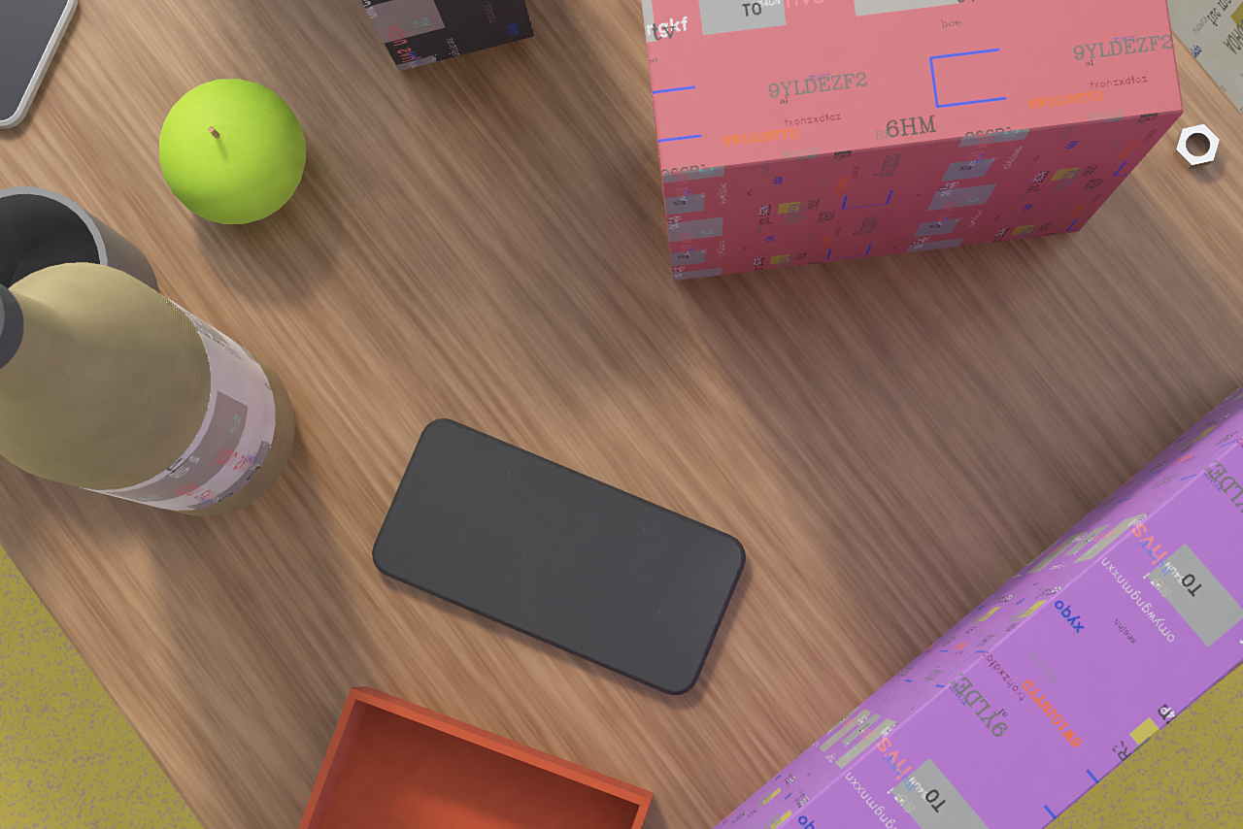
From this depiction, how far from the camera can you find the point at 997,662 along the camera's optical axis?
66.8 cm

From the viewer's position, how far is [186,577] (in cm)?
88.3

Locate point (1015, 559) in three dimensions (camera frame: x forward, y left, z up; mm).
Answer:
(869, -166, -61)

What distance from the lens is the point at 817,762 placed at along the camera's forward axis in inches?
30.33

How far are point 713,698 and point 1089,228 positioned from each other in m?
0.257

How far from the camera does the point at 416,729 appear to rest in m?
0.869

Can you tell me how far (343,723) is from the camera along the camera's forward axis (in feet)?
2.735

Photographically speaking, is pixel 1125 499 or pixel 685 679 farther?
pixel 685 679

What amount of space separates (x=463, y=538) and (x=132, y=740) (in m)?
0.935

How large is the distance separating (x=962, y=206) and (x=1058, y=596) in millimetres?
191

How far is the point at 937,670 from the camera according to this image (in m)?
0.741

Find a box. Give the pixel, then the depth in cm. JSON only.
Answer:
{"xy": [896, 122], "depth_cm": 68.8}

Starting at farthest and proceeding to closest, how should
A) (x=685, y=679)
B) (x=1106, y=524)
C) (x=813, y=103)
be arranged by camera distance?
(x=685, y=679)
(x=1106, y=524)
(x=813, y=103)

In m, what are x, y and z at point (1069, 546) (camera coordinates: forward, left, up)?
(0.794, -0.173, -0.051)

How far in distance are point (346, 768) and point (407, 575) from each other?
0.085 meters

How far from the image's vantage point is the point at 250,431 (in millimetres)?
807

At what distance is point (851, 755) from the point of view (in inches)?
27.42

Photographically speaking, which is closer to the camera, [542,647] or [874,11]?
[874,11]
